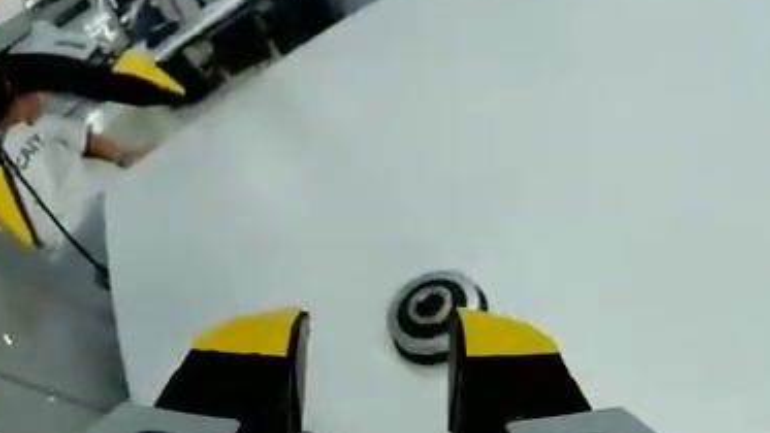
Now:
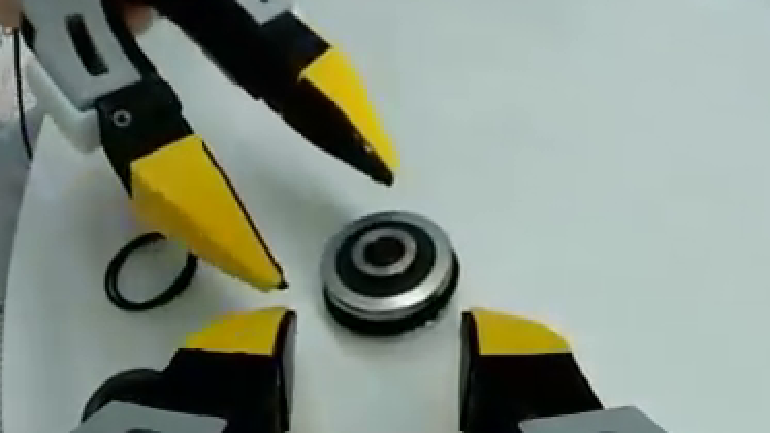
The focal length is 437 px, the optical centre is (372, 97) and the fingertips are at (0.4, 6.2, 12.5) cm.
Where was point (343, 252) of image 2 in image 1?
[401, 311]
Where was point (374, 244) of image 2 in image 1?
[422, 301]
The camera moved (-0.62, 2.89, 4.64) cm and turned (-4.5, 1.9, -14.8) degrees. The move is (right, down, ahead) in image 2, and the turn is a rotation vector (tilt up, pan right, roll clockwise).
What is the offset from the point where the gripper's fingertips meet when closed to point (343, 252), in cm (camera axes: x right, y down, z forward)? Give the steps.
In image 1: (401, 311)
Lens distortion: too large to triangulate
Depth by eye ~ 13.3 cm
Right of the camera ~ -0.9 cm
Down from the camera ~ 4.9 cm
From the fingertips = (right, down, depth) - fingertips = (-0.9, 4.9, 13.3) - (0.4, 6.2, 12.5) = (-1.3, -1.3, 0.8) cm
Between the fingers? maybe
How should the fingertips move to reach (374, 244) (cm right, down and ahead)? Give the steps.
In image 1: (422, 301)
Lens distortion: too large to triangulate
Depth by eye ~ 13.2 cm
Right of the camera ~ 0.1 cm
Down from the camera ~ 4.6 cm
From the fingertips = (right, down, depth) - fingertips = (0.1, 4.6, 13.2) - (0.4, 6.2, 12.5) = (-0.3, -1.6, 0.7) cm
Between the fingers? maybe
